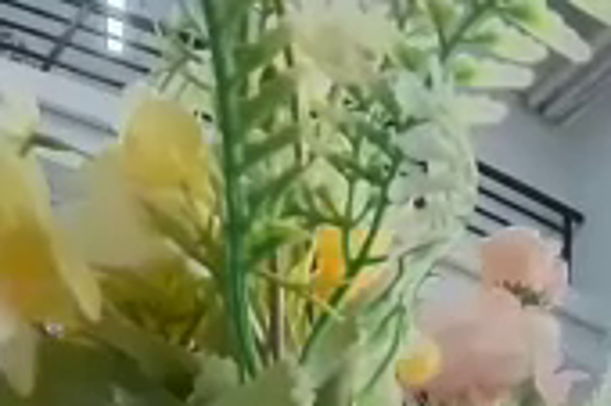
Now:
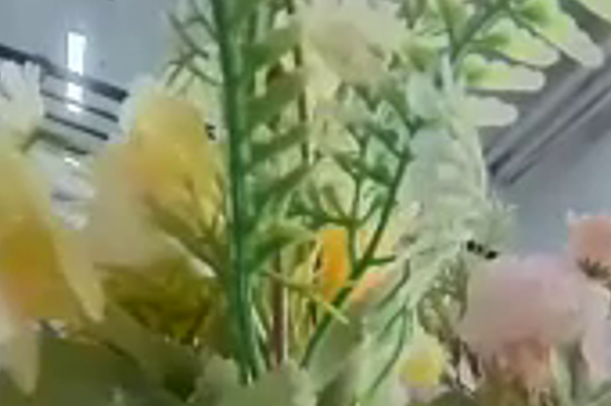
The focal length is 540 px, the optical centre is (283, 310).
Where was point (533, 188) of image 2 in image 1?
[582, 128]
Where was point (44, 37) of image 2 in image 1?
out of view
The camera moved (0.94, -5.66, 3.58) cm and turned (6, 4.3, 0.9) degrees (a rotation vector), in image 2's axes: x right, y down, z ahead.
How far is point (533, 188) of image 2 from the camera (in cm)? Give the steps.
Match in image 1: (582, 128)
Lens distortion: too large to triangulate
Depth by eye: about 422.0 cm
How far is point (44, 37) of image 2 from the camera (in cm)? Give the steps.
Match in image 1: out of view, so can't triangulate
Depth by eye: about 505.6 cm
